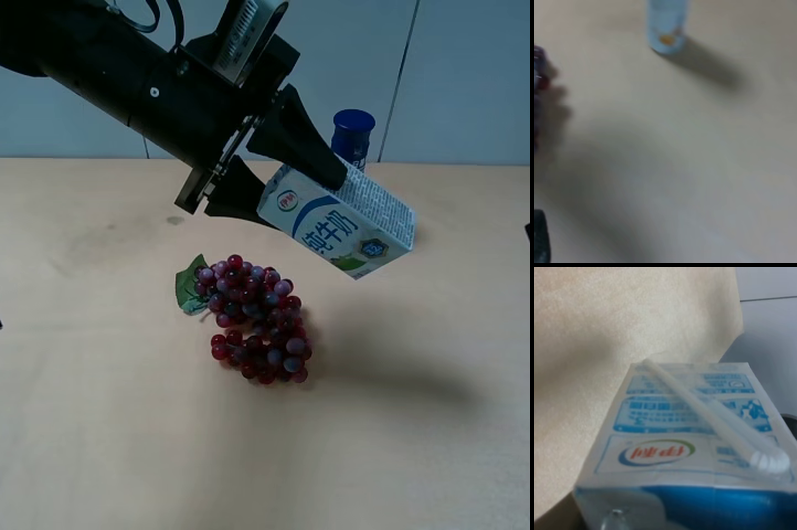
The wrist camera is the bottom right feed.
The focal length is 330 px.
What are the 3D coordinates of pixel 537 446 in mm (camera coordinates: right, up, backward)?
(-116, -43, -310)

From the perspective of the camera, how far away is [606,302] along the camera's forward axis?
0.36 m

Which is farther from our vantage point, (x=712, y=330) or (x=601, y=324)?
(x=712, y=330)

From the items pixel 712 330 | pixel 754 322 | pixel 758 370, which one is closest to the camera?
pixel 712 330

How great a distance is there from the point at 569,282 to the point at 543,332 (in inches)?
2.24

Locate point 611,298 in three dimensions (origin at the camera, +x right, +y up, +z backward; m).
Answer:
(-0.059, 0.108, -0.365)

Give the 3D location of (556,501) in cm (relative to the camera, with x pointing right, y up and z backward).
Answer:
(-10.6, -10.0, -33.4)

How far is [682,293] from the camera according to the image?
479 millimetres

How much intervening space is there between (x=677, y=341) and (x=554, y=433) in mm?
228

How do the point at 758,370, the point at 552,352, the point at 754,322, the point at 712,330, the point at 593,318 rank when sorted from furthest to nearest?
the point at 758,370 > the point at 754,322 > the point at 712,330 > the point at 593,318 > the point at 552,352

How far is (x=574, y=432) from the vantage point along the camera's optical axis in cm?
34.2

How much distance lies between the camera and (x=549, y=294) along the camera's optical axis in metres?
0.30

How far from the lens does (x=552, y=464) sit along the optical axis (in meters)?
0.33

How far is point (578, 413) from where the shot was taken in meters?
0.34

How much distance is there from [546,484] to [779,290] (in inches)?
19.96

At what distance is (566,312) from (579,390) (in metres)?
0.08

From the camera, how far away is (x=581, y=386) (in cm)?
34.3

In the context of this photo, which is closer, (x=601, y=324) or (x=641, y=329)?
(x=601, y=324)

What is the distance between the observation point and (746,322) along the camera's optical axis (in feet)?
2.20

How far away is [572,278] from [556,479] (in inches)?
7.61

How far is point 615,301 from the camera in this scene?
0.37 meters

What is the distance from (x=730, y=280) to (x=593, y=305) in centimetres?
34.1

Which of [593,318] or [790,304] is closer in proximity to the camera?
[593,318]
